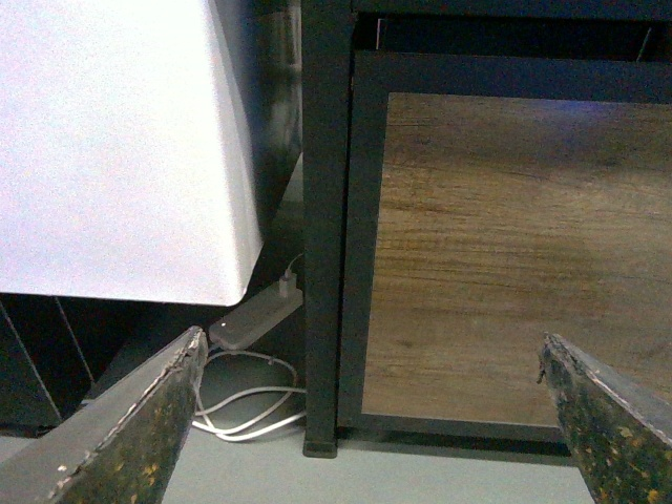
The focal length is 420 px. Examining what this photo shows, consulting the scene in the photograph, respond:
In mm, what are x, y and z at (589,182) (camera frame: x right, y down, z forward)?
(220, -64, 360)

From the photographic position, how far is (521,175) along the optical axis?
0.360 meters

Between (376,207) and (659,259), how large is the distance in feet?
0.914

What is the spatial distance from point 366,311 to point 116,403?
0.395 metres

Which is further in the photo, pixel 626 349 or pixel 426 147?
pixel 626 349

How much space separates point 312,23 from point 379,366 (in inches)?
14.73

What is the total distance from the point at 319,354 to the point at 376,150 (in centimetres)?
25.8

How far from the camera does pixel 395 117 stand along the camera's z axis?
0.340 metres

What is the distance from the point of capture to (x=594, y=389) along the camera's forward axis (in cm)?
8.0

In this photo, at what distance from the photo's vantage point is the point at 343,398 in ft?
1.801

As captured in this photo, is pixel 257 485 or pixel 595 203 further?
pixel 257 485

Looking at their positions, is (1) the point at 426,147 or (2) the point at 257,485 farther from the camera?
(2) the point at 257,485

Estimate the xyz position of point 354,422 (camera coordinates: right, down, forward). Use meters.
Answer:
(0.027, 0.232, 0.584)

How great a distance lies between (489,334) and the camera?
0.464 m

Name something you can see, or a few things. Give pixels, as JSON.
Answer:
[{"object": "white power strip", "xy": [251, 320]}, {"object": "looped white cable", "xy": [247, 405]}]

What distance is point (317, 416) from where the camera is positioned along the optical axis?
58.3 centimetres

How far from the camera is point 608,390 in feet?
0.253

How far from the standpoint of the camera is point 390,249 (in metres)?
0.409
